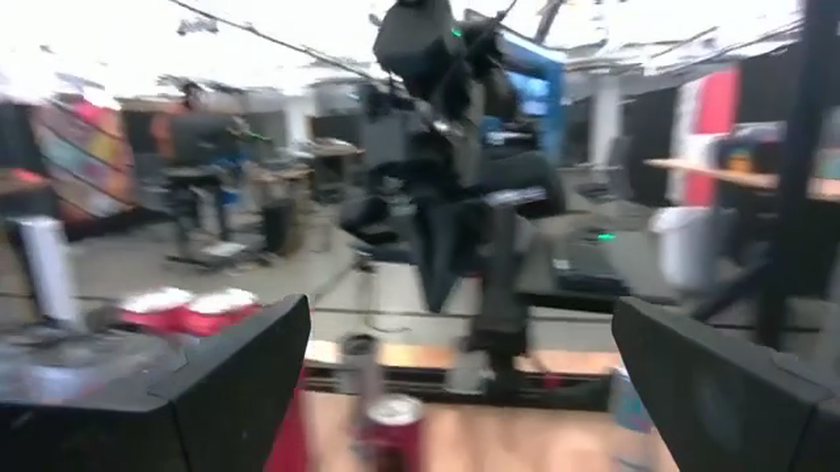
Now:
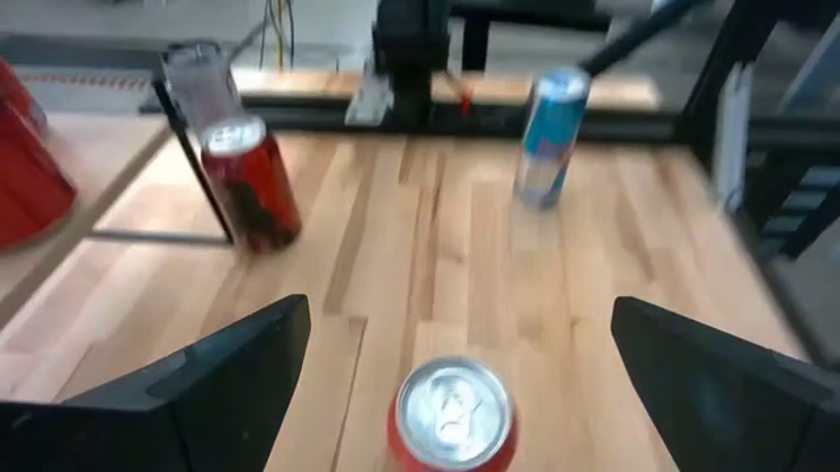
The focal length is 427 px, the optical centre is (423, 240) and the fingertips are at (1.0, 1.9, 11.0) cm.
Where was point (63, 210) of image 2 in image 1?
[306, 471]
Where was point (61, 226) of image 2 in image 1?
out of view
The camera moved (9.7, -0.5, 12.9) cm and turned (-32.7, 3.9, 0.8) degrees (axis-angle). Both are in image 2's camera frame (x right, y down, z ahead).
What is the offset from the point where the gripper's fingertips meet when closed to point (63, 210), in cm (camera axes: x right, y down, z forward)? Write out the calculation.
Same point in image 1: (306, 471)
Lens distortion: small
Without the rotation = (306, 471) rotated by (32.7, -3.9, -0.8) degrees = (291, 211)
Shift in x = 291 - 63 = 228 px
Pixels from centre = 291 - 423 = -132 px
Depth = (focal length * move right - pixels from centre * move ahead) / shift = (427 * 9.7 - (-132) * 12.9) / 228 = (4141.9 - (-1702.8)) / 228 = 5844.7 / 228 = 25.6 cm
Right of the camera ~ -21.9 cm
Down from the camera ~ -1.8 cm
Offset = (right, down, depth) - fingertips = (-21.9, -1.8, 25.6) - (1.0, 1.9, 11.0) = (-22.9, -3.7, 14.6) cm
Between the fingers? no
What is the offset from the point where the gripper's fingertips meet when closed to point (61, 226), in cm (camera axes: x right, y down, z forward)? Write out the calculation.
Same point in image 1: out of view, so can't triangulate
Depth by eye ~ 25.0 cm
Right of the camera ~ -21.6 cm
Down from the camera ~ -0.8 cm
Offset = (right, down, depth) - fingertips = (-21.6, -0.8, 25.0) - (1.0, 1.9, 11.0) = (-22.6, -2.7, 14.0) cm
Between the fingers? no
